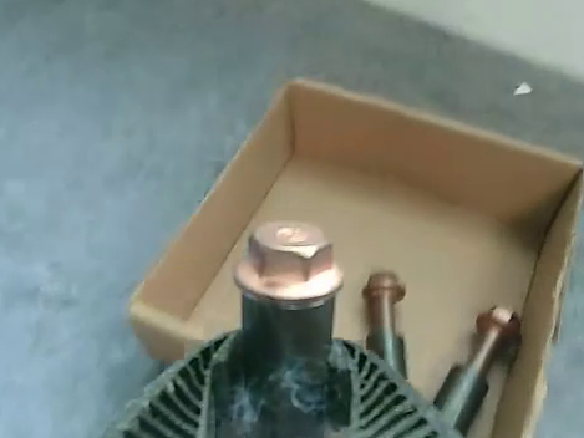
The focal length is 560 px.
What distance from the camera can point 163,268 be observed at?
9.24 inches

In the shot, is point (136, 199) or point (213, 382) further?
point (136, 199)

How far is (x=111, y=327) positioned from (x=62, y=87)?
7.56 inches

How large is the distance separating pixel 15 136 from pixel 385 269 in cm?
24.6

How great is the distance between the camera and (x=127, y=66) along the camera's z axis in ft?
1.311

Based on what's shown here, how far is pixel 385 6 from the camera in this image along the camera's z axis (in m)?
0.420

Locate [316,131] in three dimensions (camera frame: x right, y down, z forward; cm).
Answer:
(1.4, -4.8, 30.9)

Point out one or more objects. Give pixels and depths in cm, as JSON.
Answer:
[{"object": "black sleeve", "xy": [278, 341], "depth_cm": 10.8}, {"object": "copper bolt", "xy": [289, 264], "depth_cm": 10.6}]

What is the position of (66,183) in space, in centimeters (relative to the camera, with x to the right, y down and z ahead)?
(-13.1, -2.0, 33.5)

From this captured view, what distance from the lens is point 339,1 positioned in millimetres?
429

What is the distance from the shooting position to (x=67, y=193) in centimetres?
33.1

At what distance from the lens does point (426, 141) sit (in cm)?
27.9

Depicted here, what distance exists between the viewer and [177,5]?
44.0 centimetres

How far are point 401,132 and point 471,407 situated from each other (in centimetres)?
13.5

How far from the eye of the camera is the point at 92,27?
1.406 feet

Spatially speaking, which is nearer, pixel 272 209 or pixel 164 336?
pixel 164 336

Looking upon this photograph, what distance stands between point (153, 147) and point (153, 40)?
0.108 metres

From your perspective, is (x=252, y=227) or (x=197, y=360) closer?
(x=197, y=360)
